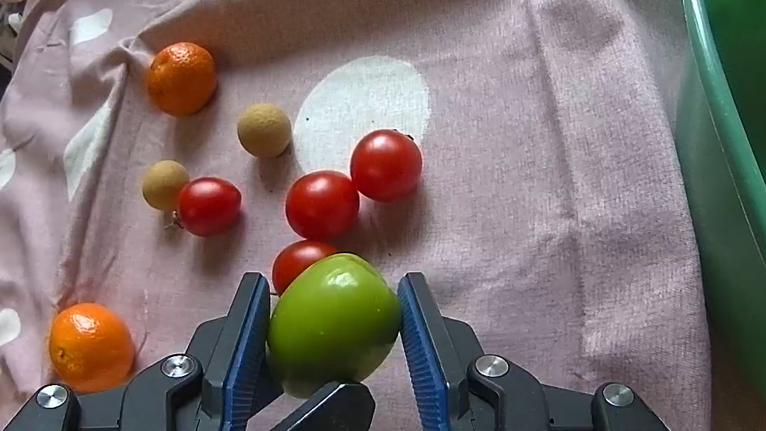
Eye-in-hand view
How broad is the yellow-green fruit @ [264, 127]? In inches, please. 1.0
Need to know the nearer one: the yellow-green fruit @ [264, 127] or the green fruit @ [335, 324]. green fruit
